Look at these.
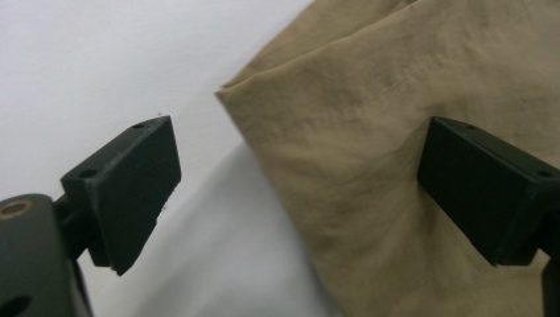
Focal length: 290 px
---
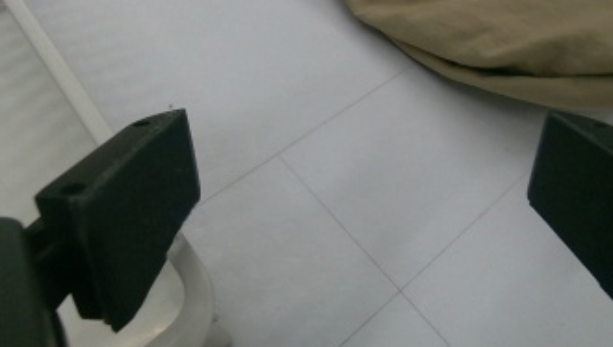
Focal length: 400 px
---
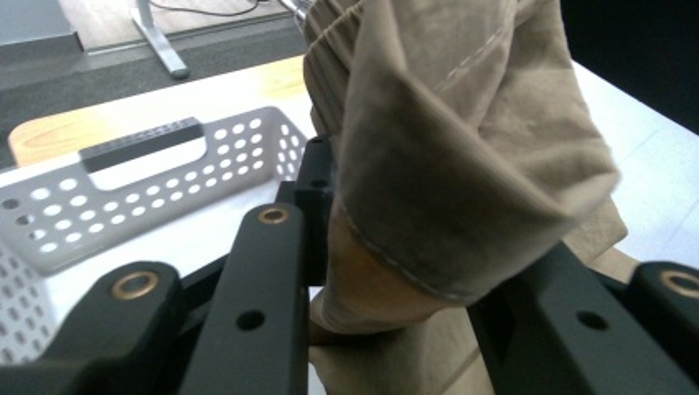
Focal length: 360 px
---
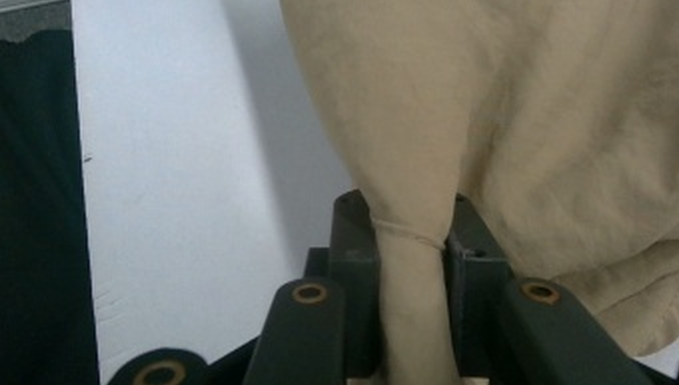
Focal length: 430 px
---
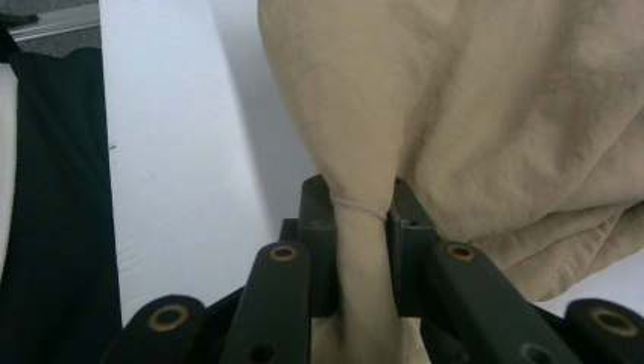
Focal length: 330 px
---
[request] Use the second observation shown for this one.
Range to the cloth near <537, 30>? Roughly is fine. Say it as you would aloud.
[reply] nineteen centimetres
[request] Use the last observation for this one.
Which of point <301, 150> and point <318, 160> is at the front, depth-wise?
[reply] point <318, 160>
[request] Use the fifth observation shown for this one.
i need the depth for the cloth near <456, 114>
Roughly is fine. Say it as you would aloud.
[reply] ten centimetres
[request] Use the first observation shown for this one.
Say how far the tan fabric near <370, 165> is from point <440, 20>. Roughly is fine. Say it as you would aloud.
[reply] six centimetres
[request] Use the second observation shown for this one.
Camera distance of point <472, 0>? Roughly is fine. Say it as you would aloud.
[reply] twenty-one centimetres
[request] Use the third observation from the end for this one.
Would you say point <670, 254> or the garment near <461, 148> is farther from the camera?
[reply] point <670, 254>
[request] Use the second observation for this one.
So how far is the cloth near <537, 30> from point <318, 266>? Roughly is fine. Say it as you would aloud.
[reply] sixteen centimetres
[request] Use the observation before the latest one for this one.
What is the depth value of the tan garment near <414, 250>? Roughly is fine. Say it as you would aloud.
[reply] eight centimetres
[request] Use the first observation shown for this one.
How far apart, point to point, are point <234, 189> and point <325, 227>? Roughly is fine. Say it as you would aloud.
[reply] five centimetres
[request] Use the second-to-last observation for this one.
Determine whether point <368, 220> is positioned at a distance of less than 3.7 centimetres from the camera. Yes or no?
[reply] no
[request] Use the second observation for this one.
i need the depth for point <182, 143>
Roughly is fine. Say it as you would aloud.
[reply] ten centimetres
